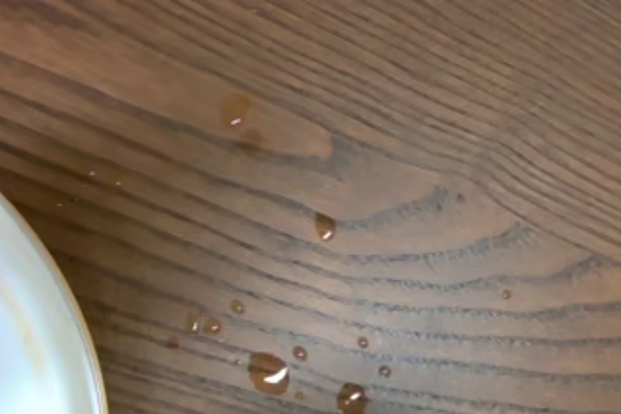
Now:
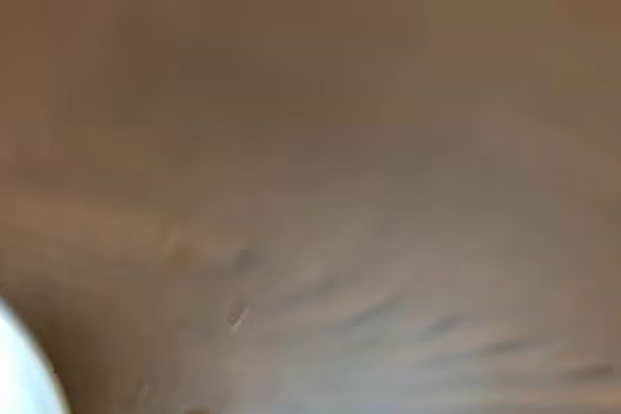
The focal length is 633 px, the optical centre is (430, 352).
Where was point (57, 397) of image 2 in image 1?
[85, 331]
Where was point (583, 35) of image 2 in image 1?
out of view
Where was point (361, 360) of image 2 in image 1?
[474, 303]
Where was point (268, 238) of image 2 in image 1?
[371, 124]
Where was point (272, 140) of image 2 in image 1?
out of view
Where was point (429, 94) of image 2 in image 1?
out of view
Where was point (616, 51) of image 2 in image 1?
out of view
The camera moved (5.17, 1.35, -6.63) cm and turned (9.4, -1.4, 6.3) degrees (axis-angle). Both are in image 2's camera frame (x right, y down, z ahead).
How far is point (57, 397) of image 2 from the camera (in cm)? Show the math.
In image 1: (85, 331)
Lens distortion: small
Corrected for the turn = (85, 331) rotated by (-9.4, 1.4, -6.3) degrees = (106, 472)
Parallax in y = 472 - 397 = 75 px
Pixels from centre = 472 - 352 = 120 px
Depth = (focal length × move down - pixels from centre × move ahead) / parallax = (633 × 1.35 - 120 × (-6.63)) / 75 = (854.55 - (-795.6)) / 75 = 1650.15 / 75 = 22.0 cm
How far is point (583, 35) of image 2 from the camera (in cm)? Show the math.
In image 1: out of view, so can't triangulate
Estimated depth ≈ 36.0 cm
